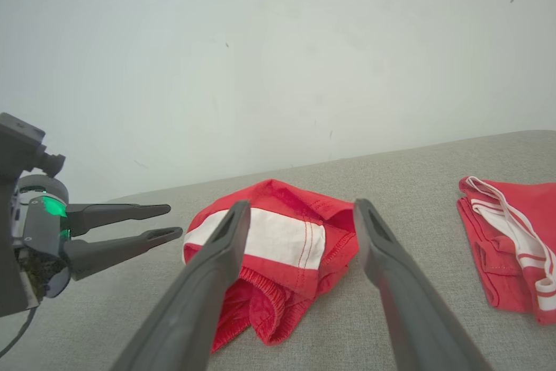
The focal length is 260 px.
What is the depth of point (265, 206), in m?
0.221
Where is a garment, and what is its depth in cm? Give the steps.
Position in the image: (274, 239)
Edge pixels: (252, 185), (297, 324)
Apparent size = sqrt((297 - 252)**2 + (324 - 185)**2) = 146 px
Actual size ~ 12.4 cm
Depth = focal length * actual size / apparent size = 260 * 12.4 / 146 = 22.1 cm
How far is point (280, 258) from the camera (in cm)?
20.3
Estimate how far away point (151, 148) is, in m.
0.700
